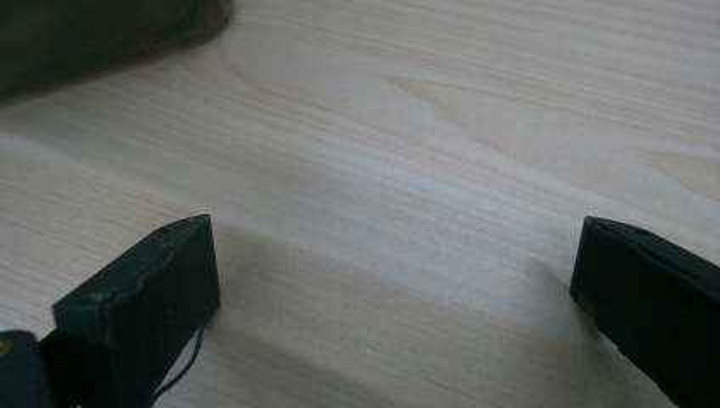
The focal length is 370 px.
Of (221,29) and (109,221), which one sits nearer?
(109,221)

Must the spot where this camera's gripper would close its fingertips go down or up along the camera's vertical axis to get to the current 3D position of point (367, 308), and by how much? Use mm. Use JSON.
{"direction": "down", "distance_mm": 21}

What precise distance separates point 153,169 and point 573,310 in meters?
0.128

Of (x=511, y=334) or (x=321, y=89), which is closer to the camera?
(x=511, y=334)

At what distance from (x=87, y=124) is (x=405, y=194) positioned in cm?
10.9

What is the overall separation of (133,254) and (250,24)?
11.5cm

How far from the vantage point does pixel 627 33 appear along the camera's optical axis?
0.142 meters

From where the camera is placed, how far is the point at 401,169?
0.115 m

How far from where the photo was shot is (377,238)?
4.11 inches

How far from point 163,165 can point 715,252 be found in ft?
0.535

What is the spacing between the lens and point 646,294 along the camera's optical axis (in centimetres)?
6.5

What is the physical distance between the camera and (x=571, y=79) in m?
0.132

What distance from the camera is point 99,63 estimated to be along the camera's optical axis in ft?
0.443

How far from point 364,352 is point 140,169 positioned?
3.48 inches

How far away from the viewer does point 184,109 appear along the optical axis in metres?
0.127

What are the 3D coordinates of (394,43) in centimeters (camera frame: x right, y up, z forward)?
(1.4, 6.1, 14.1)

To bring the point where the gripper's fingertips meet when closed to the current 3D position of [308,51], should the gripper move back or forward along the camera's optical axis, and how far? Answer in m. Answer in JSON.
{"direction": "forward", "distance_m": 0.027}

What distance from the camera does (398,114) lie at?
125 mm

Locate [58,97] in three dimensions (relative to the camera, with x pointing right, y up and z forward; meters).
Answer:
(-0.106, 0.037, 0.129)

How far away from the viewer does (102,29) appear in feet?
0.437

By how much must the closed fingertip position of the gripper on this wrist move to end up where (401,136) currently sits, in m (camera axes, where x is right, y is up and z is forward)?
(0.005, 0.028, 0.008)

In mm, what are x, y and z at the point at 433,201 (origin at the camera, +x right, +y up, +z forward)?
(22, 1, 110)

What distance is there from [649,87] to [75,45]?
20.6 centimetres

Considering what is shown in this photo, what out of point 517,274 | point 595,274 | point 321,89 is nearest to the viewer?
point 595,274

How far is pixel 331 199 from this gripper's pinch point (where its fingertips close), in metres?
0.019

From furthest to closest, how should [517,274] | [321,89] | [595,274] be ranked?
[321,89] > [517,274] > [595,274]
